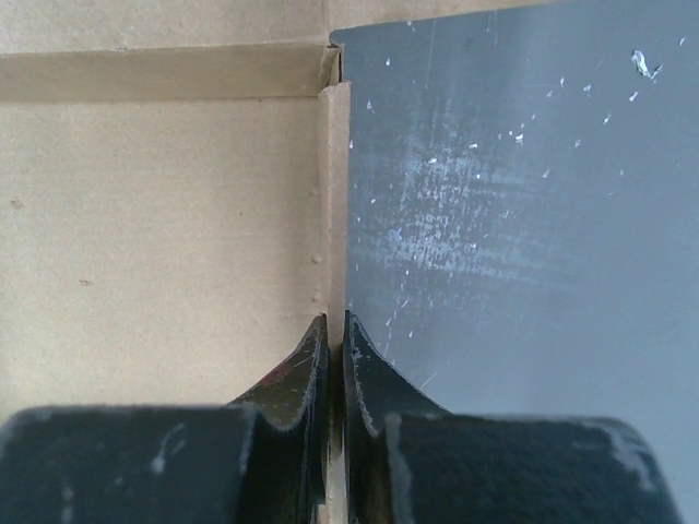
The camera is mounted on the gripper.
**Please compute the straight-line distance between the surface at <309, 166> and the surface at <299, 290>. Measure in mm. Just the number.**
48

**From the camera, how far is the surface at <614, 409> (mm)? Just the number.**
202

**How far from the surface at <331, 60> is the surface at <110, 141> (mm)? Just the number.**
81

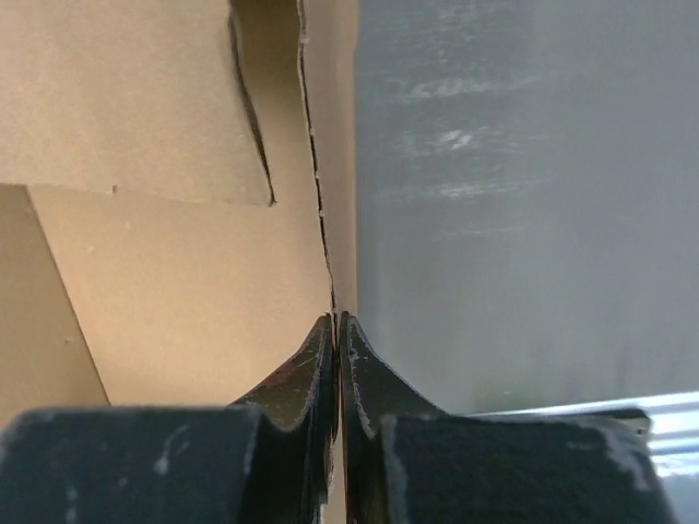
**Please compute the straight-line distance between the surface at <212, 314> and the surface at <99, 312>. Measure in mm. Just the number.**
71

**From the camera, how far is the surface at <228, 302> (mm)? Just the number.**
255

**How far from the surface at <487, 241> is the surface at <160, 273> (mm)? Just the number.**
196

